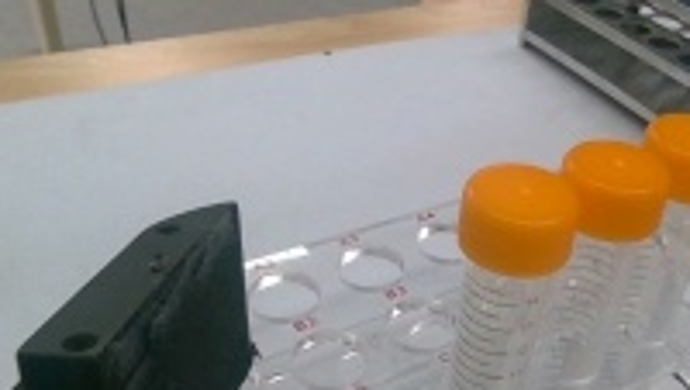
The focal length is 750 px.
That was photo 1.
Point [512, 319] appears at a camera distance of 133 millimetres.
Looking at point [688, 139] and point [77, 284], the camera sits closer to point [688, 139].
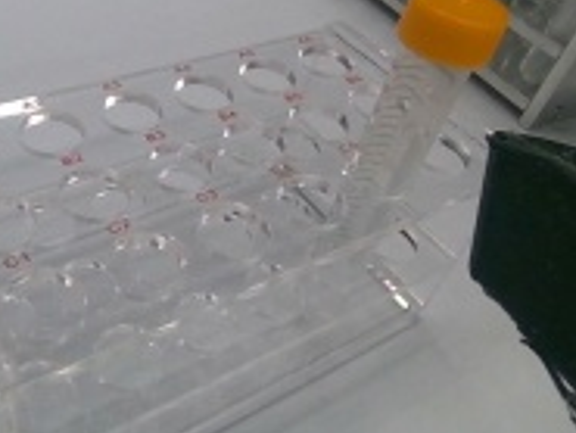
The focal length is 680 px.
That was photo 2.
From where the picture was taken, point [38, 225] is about 145 millimetres away.
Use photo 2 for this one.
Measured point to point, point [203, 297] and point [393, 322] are 115 millimetres apart.
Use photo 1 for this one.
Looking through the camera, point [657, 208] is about 134 millimetres away.
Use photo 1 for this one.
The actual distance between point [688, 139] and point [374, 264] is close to 85 millimetres.
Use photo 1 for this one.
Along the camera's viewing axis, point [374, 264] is 196 millimetres out.
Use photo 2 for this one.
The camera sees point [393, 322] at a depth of 248 millimetres.
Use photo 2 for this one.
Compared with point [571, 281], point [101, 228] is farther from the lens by 57 millimetres.
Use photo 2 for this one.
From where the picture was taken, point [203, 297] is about 147 millimetres away.
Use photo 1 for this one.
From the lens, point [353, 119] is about 405 millimetres away.
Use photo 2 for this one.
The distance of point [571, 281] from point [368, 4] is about 347 millimetres.
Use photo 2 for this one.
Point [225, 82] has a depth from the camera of 200 millimetres.
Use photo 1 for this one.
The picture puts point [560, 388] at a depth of 159 millimetres.
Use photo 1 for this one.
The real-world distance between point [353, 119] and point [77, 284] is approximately 170 millimetres.
